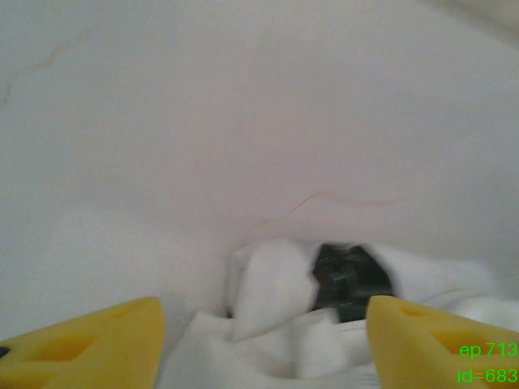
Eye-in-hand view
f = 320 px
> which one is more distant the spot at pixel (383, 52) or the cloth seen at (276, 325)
The spot at pixel (383, 52)
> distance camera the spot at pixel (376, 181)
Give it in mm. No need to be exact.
266 mm
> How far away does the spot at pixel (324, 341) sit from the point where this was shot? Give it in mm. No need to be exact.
167 mm
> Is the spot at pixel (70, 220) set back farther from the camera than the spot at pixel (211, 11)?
No
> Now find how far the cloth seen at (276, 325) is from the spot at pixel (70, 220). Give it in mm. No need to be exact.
138 mm
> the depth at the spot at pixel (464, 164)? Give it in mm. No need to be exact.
303 mm
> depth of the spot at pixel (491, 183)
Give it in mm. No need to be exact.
305 mm
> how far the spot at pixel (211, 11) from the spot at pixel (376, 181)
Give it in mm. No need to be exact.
206 mm
